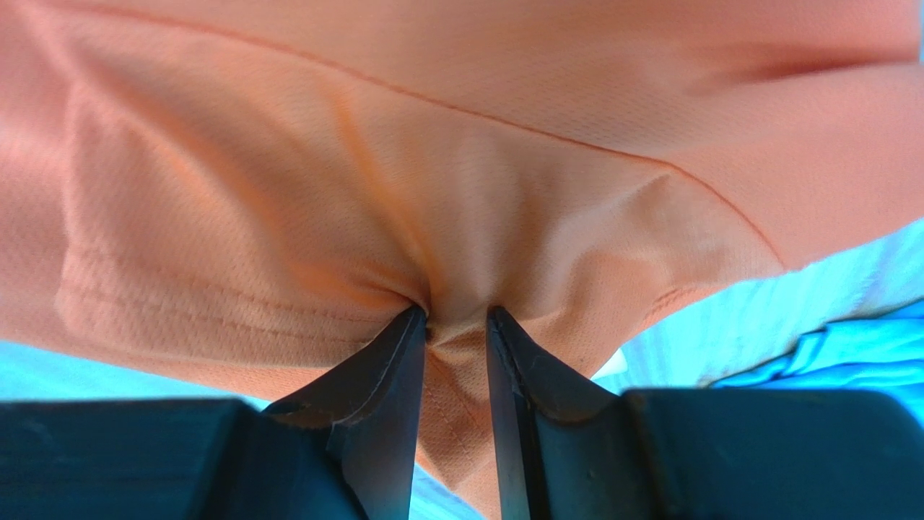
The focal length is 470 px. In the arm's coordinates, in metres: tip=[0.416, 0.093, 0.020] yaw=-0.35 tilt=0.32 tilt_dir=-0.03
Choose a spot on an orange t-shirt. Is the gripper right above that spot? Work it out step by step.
Orange t-shirt: pixel (325, 217)
Going straight down, the gripper lands at: (453, 311)
Offset right in the picture: about -0.031 m
Offset up in the picture: about 0.036 m
Picture right, in the arm's axes = (cos(yaw), sin(yaw)) = (cos(-0.35), sin(-0.35)) = (0.939, -0.343)
Picture up, in the arm's axes = (-sin(yaw), cos(yaw)) = (0.343, 0.939)
Move = offset right * picture right + offset up * picture up = -0.031 * (0.939, -0.343) + 0.036 * (0.343, 0.939) = (-0.017, 0.044) m
Goal = tip + move = (0.416, 0.093) + (-0.017, 0.044) = (0.399, 0.137) m
Length of the move = sqrt((-0.017)^2 + 0.044^2) = 0.047 m
Lined up (within 0.02 m)? 0.047 >= 0.02, so no
